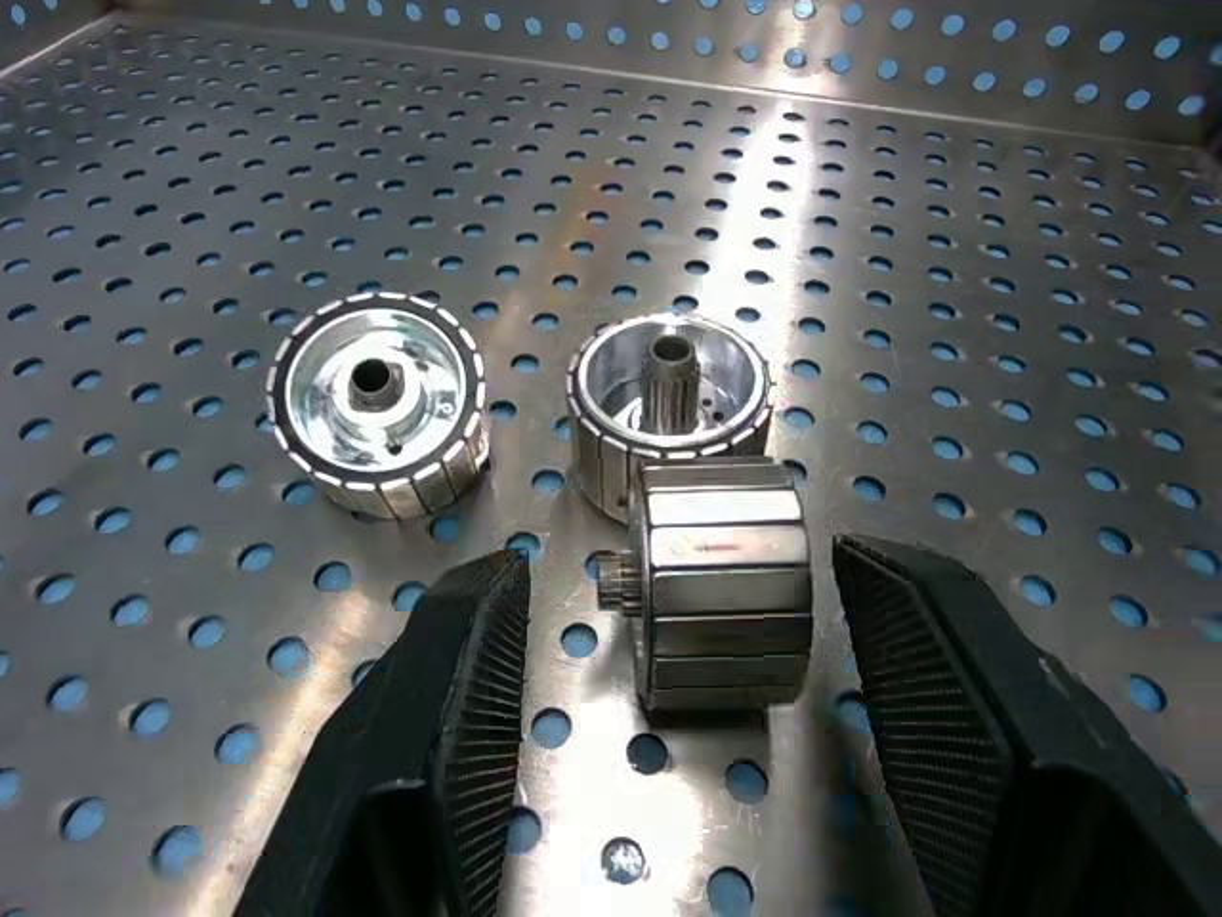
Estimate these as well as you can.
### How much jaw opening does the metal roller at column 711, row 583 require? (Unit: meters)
0.030 m

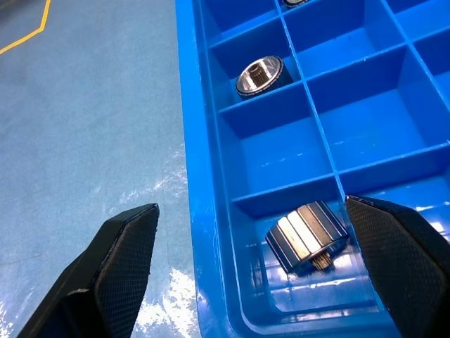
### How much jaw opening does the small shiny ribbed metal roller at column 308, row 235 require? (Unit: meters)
0.032 m

